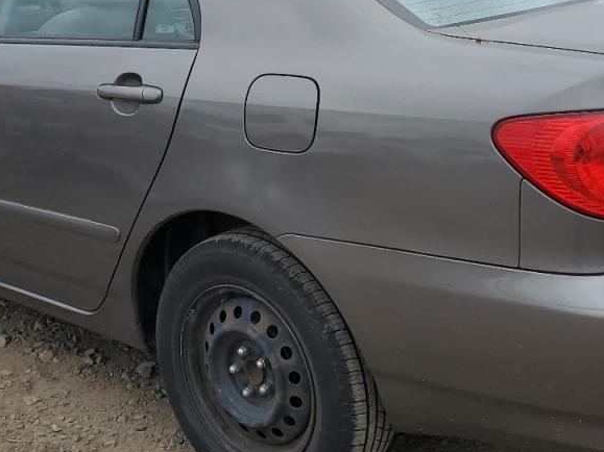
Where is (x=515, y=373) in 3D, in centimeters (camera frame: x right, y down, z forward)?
(44, 30, 218)

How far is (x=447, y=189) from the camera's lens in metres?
2.15

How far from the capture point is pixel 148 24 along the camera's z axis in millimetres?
2803

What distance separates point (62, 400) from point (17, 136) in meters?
0.90

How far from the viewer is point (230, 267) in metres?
2.56

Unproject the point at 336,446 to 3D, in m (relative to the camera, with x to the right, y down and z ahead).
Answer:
(0.08, 0.52, 2.52)

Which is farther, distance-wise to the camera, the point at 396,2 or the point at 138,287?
the point at 138,287

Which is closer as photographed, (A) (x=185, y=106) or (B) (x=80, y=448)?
(A) (x=185, y=106)

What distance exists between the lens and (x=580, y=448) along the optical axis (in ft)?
7.33

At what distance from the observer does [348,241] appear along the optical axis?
231cm

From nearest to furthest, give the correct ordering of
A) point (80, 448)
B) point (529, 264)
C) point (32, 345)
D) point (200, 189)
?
point (529, 264) → point (200, 189) → point (80, 448) → point (32, 345)

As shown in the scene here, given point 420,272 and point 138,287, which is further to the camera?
point 138,287

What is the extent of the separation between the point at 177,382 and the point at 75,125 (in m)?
0.75

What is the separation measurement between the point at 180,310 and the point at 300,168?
614 mm

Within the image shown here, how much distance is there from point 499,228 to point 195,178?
82 centimetres

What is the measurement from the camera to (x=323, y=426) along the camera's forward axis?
99.4 inches

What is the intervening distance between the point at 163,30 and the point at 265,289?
0.77 meters

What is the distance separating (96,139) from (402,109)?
0.98 metres

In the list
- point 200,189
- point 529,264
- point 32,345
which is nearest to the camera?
point 529,264

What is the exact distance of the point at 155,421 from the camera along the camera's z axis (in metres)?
3.27

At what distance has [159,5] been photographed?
279 centimetres

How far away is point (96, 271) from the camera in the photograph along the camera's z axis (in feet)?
9.86

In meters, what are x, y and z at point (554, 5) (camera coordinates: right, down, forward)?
(0.63, -0.55, 2.61)
